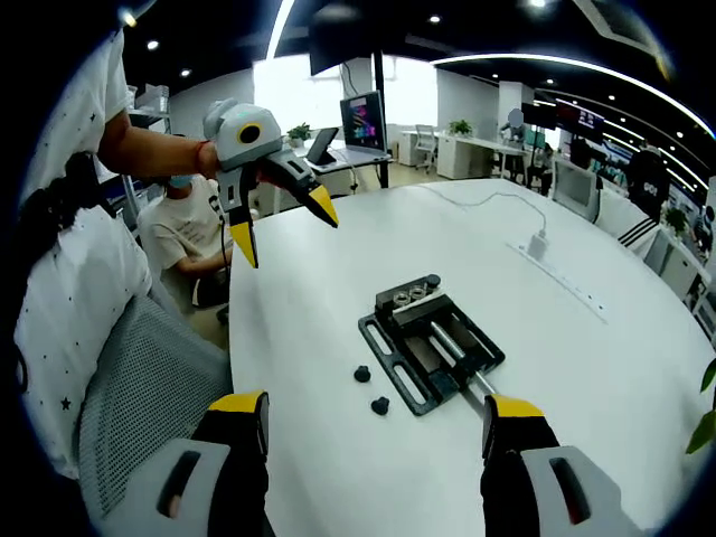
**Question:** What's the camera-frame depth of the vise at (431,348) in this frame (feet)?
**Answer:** 0.8 ft.

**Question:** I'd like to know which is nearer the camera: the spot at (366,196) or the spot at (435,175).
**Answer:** The spot at (366,196).

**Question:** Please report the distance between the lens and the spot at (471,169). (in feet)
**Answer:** 11.2 ft.

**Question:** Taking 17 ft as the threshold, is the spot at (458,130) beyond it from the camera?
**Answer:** No.

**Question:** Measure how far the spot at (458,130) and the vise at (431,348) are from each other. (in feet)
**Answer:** 14.1 ft.

